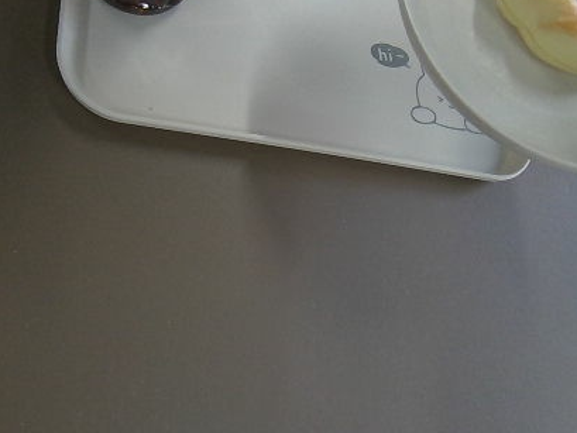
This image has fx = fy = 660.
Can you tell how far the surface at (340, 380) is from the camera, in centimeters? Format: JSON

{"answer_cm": 36}

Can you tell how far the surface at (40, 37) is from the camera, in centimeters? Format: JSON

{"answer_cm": 35}

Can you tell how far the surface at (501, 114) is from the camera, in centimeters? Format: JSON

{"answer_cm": 32}

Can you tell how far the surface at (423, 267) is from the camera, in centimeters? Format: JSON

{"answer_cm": 40}

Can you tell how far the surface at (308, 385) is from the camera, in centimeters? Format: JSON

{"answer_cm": 35}

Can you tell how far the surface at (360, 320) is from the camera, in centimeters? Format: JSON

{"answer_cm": 38}

